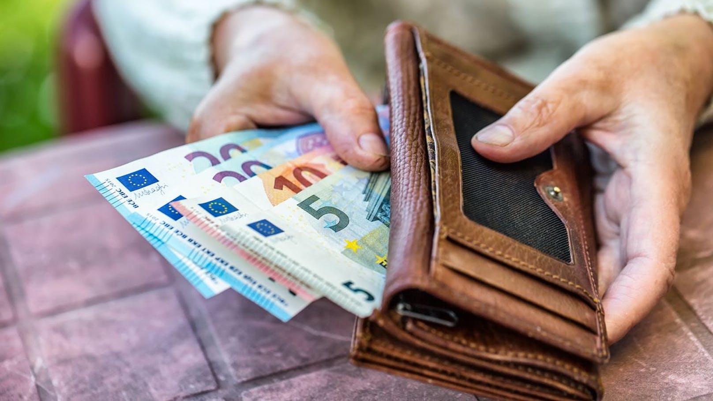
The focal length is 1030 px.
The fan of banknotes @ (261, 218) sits 15.9 inches from the camera.
